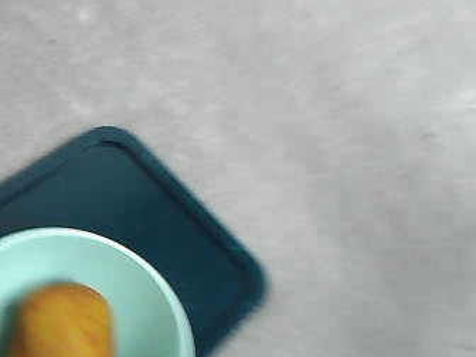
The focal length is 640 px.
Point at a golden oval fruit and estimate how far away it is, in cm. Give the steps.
Position in the image: (61, 349)
Edges: (7, 351), (115, 351)
Span in the image = 115 - 7 = 108 px
True span ~ 5.5 cm
Depth = focal length * true span / span in the image = 640 * 5.5 / 108 = 32.6 cm
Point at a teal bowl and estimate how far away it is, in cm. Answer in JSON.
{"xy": [142, 315], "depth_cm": 35.3}
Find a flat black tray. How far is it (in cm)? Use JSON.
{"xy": [140, 190], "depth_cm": 43.5}
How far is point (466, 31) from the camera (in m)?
0.68
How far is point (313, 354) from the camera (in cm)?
42.6
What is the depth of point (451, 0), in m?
0.69
